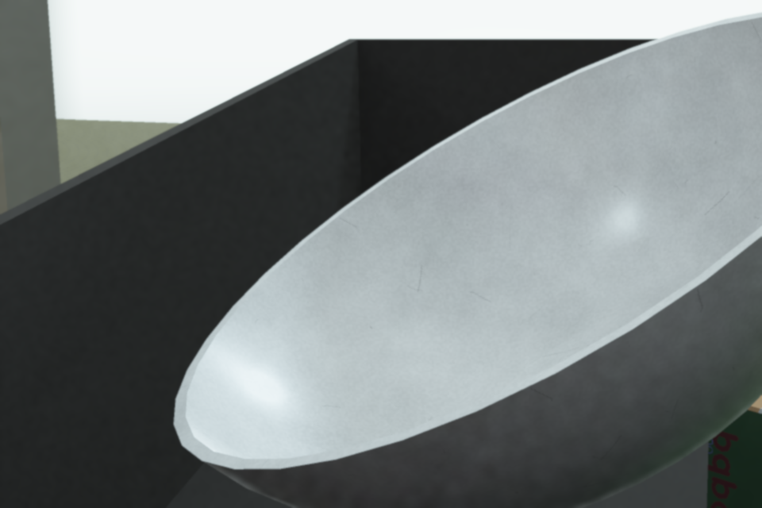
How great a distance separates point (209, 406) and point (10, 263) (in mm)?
71

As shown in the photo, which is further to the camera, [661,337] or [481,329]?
[481,329]

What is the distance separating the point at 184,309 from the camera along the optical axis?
1.751 feet

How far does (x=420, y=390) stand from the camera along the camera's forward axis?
40.1 centimetres

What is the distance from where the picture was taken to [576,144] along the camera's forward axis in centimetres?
42.2

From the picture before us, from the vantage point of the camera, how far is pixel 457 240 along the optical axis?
426mm

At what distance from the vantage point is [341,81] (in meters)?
0.746

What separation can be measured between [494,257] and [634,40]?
35.3 cm

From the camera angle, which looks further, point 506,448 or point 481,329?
point 481,329

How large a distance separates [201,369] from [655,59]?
0.138 metres

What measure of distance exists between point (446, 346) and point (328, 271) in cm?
3.7

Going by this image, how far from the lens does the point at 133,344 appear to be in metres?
0.488

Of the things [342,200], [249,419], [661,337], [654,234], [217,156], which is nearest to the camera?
[661,337]

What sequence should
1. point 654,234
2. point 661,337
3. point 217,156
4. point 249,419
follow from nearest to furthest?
point 661,337, point 249,419, point 654,234, point 217,156

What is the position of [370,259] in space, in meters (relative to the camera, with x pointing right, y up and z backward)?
(-0.003, -0.001, -0.422)

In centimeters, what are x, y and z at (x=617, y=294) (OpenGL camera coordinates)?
(5.9, -1.0, -40.4)

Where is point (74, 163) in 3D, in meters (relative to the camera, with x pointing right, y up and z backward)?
(-0.938, 0.276, -4.944)

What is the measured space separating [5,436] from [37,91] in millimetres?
3486

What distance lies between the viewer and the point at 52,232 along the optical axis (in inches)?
16.76

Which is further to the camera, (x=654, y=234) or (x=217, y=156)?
(x=217, y=156)

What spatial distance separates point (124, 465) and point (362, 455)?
21.2 cm

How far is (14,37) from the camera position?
3680 millimetres

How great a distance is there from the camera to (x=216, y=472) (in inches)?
21.64
